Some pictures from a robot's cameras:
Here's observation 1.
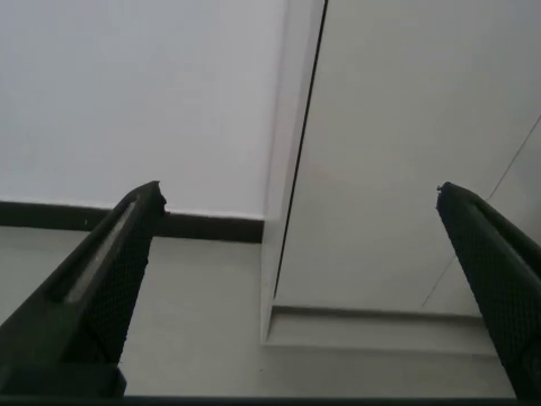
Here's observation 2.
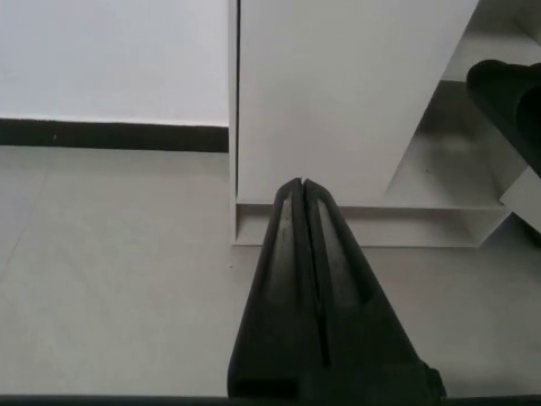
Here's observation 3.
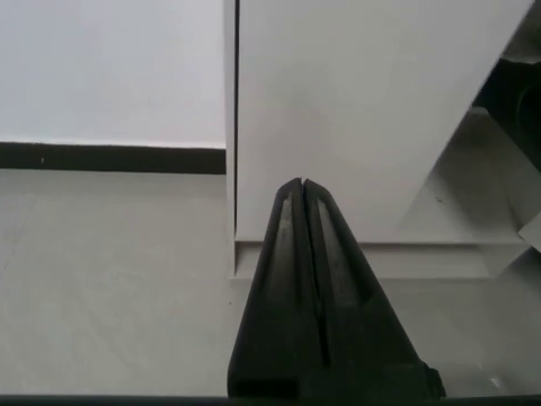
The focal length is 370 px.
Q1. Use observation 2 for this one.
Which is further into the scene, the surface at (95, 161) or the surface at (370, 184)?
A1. Farther: the surface at (95, 161)

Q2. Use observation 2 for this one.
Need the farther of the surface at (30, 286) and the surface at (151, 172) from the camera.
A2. It's the surface at (151, 172).

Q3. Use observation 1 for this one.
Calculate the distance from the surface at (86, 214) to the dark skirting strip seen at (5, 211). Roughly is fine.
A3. It's about 5 in.

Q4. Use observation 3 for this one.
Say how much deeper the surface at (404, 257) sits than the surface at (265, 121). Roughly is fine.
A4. The surface at (404, 257) is 10 in farther back.

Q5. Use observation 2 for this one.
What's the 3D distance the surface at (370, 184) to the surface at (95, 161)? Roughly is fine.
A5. Somewhere around 18 in.

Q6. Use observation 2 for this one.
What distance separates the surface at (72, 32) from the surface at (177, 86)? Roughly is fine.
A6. It comes to 6 in.

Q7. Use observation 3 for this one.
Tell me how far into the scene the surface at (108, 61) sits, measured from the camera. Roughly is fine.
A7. It's 20 in away.

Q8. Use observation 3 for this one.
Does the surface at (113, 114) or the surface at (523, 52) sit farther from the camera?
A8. The surface at (113, 114), I'd say.

